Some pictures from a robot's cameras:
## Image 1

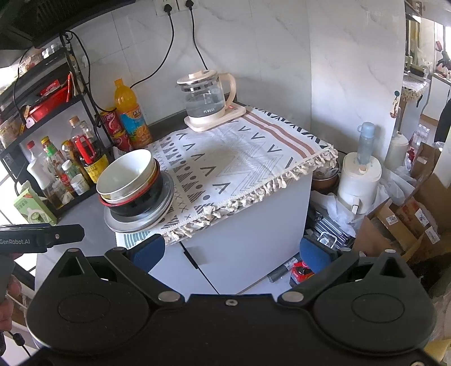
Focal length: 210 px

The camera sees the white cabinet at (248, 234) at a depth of 68.3 cm.
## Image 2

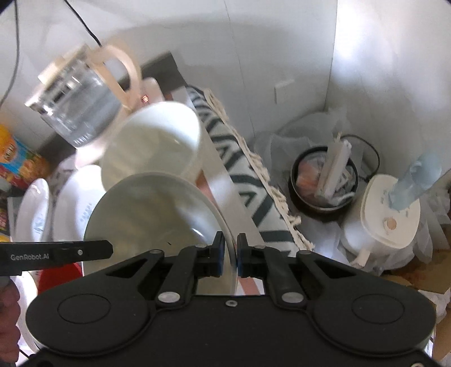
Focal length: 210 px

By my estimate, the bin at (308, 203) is 63.8 cm from the camera.
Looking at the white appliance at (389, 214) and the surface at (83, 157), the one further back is the white appliance at (389, 214).
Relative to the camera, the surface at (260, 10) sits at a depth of 40.2 cm.
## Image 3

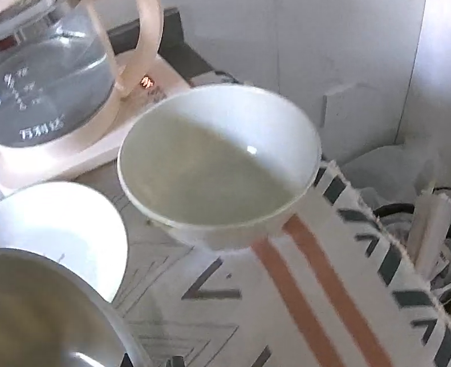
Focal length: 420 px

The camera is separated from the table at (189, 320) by 30.6 cm.
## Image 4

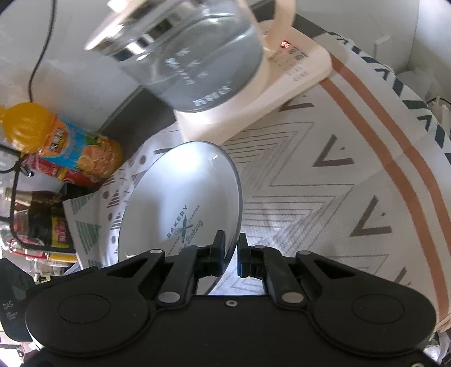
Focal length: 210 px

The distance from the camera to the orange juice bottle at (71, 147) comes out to 27.3 cm.
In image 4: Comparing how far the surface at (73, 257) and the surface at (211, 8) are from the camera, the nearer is the surface at (211, 8).
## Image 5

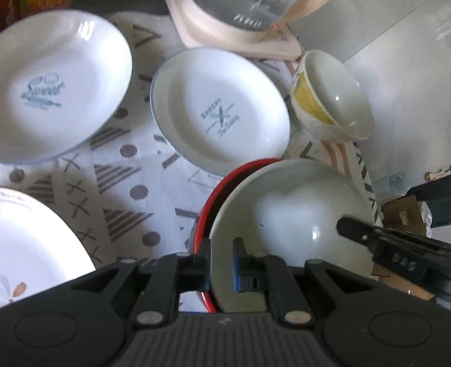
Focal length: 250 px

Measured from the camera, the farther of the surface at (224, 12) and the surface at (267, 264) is the surface at (224, 12).
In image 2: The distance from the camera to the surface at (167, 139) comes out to 31.5 cm.
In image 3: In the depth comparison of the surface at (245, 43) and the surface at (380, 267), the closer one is the surface at (380, 267).
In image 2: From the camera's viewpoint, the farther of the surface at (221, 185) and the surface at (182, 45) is the surface at (182, 45).
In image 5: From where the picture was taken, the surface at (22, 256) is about 16.9 cm away.
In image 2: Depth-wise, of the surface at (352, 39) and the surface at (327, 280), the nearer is the surface at (327, 280).
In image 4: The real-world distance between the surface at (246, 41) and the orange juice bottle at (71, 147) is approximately 31.1 cm.
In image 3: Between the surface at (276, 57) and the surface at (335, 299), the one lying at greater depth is the surface at (276, 57).
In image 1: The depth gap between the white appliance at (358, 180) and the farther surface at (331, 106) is 28.5 cm.
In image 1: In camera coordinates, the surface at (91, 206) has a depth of 57.8 cm.
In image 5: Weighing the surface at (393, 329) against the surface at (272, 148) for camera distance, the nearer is the surface at (393, 329).
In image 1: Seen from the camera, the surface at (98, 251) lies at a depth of 44.4 cm.
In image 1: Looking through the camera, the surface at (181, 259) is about 57.3 cm away.
